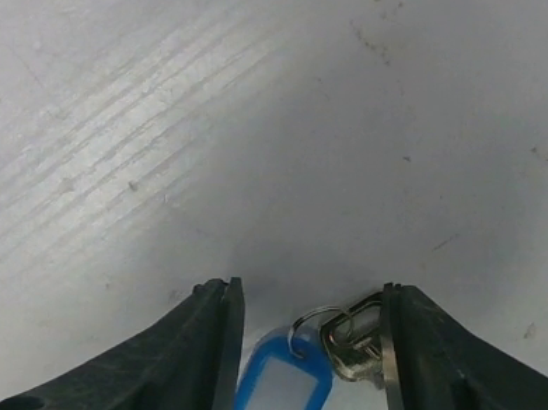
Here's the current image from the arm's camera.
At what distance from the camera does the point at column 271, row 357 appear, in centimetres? 16 centimetres
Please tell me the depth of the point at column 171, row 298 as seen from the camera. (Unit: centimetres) 16 centimetres
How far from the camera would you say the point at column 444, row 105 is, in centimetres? 14 centimetres
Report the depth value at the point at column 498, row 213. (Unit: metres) 0.15 metres
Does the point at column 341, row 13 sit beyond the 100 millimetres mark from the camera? yes
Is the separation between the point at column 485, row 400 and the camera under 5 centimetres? no
